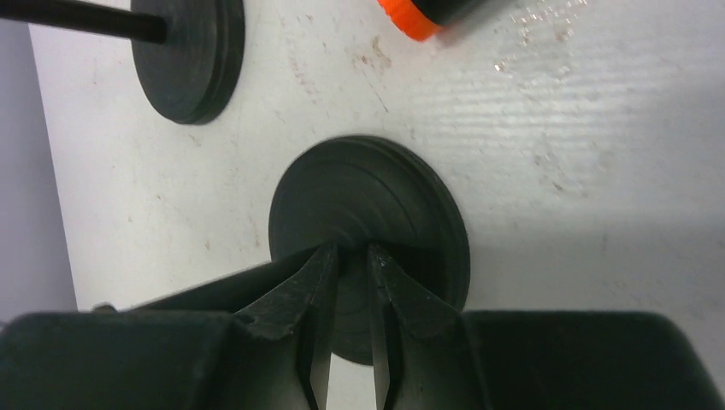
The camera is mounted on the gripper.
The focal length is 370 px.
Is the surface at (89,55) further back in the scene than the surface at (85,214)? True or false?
False.
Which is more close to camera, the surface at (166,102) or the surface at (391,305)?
The surface at (391,305).
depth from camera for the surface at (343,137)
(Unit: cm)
Around 17.1 centimeters.
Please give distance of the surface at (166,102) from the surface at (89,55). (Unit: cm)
Around 19.1 centimeters.
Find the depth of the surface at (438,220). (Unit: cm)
Around 14.4 centimeters.
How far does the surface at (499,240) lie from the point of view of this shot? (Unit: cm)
Around 14.1 centimeters.
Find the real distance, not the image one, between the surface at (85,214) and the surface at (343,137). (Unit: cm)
Around 41.6 centimeters.
